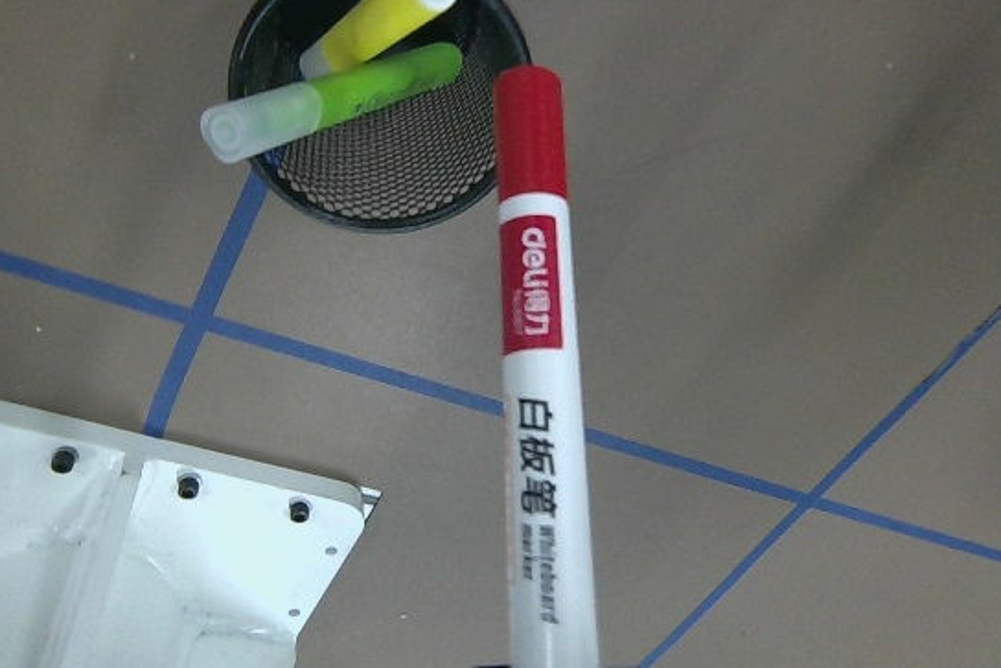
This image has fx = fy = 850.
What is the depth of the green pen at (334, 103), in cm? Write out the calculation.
Real size ≈ 1.4 cm
Edge pixels: (325, 77), (341, 122)
Apparent size = √((341 - 325)² + (122 - 77)²) = 48 px
Distance = focal length × real size / apparent size = 850 × 1.4 / 48 = 24.8 cm
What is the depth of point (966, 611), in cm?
65.1
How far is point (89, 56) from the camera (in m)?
0.328
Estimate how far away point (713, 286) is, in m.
0.436
